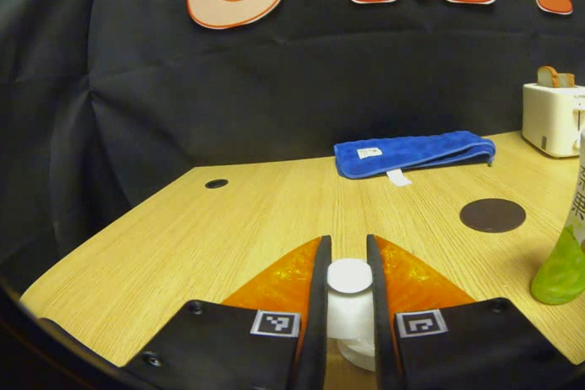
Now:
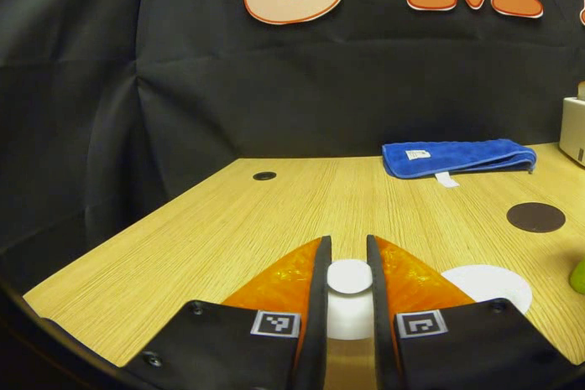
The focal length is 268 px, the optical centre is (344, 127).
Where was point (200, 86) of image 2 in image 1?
[150, 96]
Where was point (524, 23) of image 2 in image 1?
[476, 10]
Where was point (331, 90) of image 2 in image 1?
[276, 92]
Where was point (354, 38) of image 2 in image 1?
[296, 37]
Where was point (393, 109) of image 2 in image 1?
[340, 107]
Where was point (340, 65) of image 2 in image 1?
[283, 66]
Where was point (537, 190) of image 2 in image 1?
[496, 184]
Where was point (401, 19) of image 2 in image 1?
[344, 14]
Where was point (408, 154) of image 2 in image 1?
[359, 153]
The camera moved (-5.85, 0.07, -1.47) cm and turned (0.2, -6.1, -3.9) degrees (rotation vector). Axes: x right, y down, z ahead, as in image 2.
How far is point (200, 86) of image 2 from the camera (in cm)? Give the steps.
Match in image 1: (150, 96)
Lens distortion: too large to triangulate
Depth by eye ≈ 65.8 cm
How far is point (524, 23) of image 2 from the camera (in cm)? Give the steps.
Match in image 1: (476, 10)
Lens distortion: too large to triangulate
Depth by eye ≈ 53.8 cm
